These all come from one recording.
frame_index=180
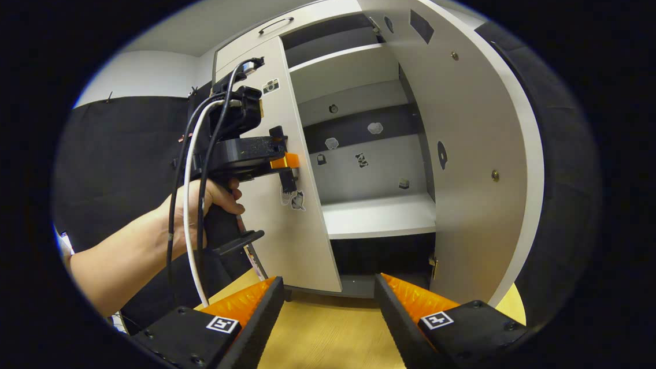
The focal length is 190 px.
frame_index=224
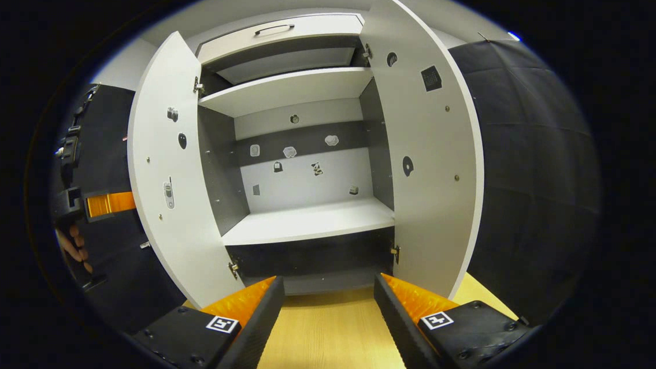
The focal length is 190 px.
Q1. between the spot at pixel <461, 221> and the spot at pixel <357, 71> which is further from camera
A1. spot at pixel <357, 71>

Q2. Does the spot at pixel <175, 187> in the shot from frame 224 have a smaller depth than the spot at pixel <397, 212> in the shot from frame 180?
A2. Yes

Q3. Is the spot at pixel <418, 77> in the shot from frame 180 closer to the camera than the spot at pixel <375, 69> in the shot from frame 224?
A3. Yes

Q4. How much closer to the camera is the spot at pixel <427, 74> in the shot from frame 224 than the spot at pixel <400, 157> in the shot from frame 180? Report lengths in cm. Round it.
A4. 38

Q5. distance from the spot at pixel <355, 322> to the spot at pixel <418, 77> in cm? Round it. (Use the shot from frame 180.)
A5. 64

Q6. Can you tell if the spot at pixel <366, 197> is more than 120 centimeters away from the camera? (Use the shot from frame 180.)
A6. No

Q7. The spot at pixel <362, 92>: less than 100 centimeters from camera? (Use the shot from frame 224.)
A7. Yes

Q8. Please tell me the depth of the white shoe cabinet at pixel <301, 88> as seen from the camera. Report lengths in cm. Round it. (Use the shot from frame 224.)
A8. 49

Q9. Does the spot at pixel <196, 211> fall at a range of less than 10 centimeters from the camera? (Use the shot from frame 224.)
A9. No

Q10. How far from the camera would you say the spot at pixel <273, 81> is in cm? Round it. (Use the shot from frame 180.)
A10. 36

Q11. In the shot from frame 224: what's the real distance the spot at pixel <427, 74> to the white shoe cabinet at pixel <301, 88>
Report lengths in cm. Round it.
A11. 41

